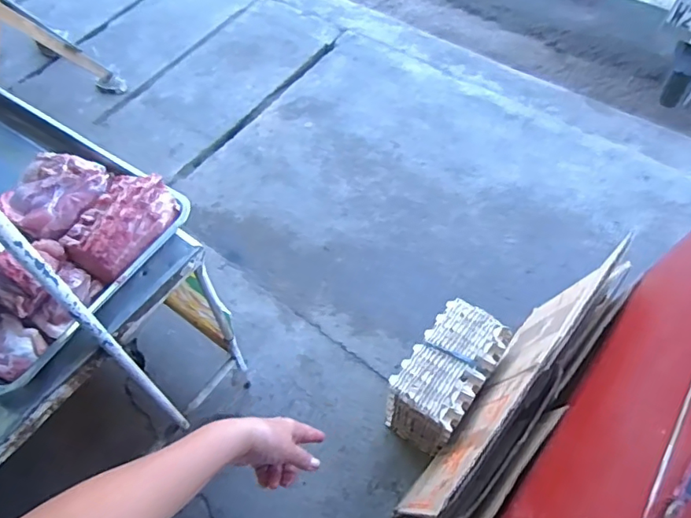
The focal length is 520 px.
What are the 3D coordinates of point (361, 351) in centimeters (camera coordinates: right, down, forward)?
(4.2, 27.2, 151.4)

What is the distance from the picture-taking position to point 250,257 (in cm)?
168.0

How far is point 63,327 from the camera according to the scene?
2.292 ft

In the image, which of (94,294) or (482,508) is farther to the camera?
(482,508)

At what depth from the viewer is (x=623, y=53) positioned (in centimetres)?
230.0

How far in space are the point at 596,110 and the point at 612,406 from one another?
1.572 meters

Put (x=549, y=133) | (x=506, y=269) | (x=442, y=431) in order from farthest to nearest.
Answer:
(x=549, y=133) > (x=506, y=269) > (x=442, y=431)

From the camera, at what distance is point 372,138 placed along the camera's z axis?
189.5 centimetres

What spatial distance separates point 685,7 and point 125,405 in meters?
2.090

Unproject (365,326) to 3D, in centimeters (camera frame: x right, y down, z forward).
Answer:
(5.4, 20.0, 153.4)

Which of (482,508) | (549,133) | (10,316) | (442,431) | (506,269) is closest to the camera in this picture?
(10,316)

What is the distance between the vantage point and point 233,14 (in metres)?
2.344

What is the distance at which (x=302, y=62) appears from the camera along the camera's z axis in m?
2.206

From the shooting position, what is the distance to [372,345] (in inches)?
59.70

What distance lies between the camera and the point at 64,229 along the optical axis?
2.611ft

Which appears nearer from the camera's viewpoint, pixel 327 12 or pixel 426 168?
pixel 426 168

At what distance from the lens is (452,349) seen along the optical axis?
1210 millimetres

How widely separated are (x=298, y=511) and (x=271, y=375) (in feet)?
1.192

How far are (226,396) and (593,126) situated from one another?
1581 mm

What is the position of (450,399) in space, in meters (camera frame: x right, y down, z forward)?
(0.227, 0.311, 1.156)

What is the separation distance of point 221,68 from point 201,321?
4.368 feet

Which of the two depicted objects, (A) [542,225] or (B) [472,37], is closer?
(A) [542,225]

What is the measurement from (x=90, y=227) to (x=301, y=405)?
2.787 ft
